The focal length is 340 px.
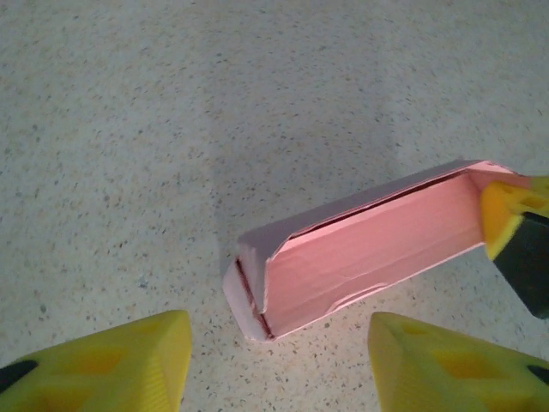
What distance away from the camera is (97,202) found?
252 mm

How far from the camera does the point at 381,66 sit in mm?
354

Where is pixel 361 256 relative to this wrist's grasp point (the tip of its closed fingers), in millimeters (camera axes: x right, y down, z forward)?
(42, -9, 72)

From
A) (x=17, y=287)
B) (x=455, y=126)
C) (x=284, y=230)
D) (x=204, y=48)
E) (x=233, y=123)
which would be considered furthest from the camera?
(x=455, y=126)

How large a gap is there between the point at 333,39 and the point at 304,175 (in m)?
0.17

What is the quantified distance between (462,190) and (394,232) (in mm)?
54

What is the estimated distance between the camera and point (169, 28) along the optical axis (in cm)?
32.1

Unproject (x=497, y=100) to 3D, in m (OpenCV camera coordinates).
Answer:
(0.248, -0.116, 0.367)

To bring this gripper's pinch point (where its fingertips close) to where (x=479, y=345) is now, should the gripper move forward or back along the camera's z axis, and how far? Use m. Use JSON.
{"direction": "back", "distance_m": 0.024}

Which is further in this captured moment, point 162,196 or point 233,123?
point 233,123

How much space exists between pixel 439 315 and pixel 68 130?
13.20 inches

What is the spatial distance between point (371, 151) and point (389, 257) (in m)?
0.17

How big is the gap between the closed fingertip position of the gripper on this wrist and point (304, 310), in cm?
6.1

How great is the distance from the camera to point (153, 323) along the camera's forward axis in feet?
0.27

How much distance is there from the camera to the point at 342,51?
0.35 meters

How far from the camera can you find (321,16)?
36.4 cm

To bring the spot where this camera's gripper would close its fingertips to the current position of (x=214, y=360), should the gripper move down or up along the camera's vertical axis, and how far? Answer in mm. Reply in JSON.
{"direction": "down", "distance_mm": 72}

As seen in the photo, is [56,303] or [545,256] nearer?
[545,256]

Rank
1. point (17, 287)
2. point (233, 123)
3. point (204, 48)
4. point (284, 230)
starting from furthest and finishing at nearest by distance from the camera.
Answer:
1. point (204, 48)
2. point (233, 123)
3. point (17, 287)
4. point (284, 230)

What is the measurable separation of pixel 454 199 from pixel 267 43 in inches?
9.63

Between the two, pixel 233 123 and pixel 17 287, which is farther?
pixel 233 123

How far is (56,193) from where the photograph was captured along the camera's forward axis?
24.8 centimetres

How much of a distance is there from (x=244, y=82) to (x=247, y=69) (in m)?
0.02

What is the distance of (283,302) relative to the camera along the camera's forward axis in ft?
0.49

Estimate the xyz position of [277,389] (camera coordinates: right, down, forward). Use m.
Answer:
(0.002, 0.126, 0.229)

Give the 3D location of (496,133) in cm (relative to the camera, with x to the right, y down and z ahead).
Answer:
(23.4, -7.6, 34.9)

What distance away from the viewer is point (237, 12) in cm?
34.4
